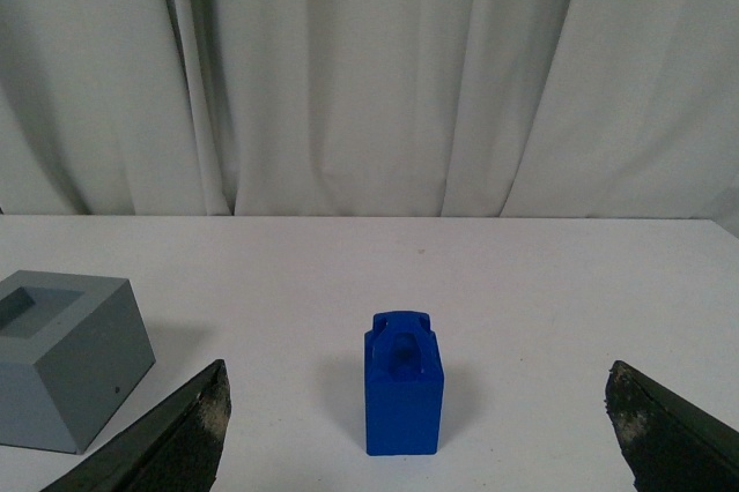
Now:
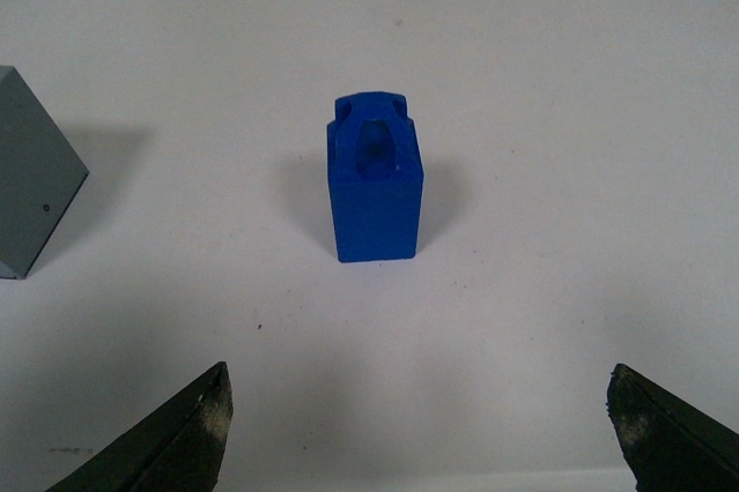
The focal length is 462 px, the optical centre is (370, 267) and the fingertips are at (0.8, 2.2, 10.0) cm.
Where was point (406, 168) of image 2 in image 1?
[430, 371]
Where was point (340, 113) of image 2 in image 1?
[377, 326]
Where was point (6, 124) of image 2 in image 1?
[110, 320]
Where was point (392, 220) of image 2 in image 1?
[417, 413]
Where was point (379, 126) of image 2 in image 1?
[408, 337]
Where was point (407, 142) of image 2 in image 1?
[430, 350]
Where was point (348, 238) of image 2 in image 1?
[377, 432]
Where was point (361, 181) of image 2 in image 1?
[392, 381]
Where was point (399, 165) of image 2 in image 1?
[424, 369]
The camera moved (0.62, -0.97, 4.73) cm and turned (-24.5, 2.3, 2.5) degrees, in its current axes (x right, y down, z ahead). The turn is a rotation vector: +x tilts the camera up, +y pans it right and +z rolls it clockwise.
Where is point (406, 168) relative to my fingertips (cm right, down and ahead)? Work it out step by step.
Same point in image 1: (430, 371)
Lens distortion: small
Corrected for the turn = (430, 371) rotated by (24.5, -2.3, -2.5) degrees = (411, 168)
Parallax in x = 411 - 406 = 5 px, too small to triangulate
Depth by eye ≈ 21.7 cm
Right of the camera = (x - centre x) * depth / focal length = (406 - 370) * 21.7 / 462 = 1.7 cm
Down from the camera = (y - centre y) * depth / focal length = (168 - 267) * 21.7 / 462 = -4.6 cm
From the fingertips = (right, down, depth) - fingertips = (1.7, -4.6, 21.7) - (0.8, 2.2, 10.0) = (0.9, -6.8, 11.7) cm
Between the fingers? no
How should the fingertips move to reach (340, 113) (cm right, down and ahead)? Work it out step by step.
Same point in image 1: (377, 326)
Lens distortion: small
Corrected for the turn = (377, 326) rotated by (24.5, -2.3, -2.5) degrees = (356, 124)
Parallax in x = 356 - 340 = 16 px
Pixels from centre = 356 - 370 = -14 px
Depth = (focal length * move right - pixels from centre * move ahead) / parallax = (462 * 0.62 - (-14) * 4.73) / 16 = (286.44 - (-66.22)) / 16 = 352.66 / 16 = 22.0 cm
Right of the camera = (x - centre x) * depth / focal length = (340 - 370) * 22.0 / 462 = -1.4 cm
Down from the camera = (y - centre y) * depth / focal length = (113 - 267) * 22.0 / 462 = -7.3 cm
From the fingertips = (right, down, depth) - fingertips = (-1.4, -7.3, 22.0) - (0.8, 2.2, 10.0) = (-2.2, -9.5, 12.0) cm
Between the fingers? no
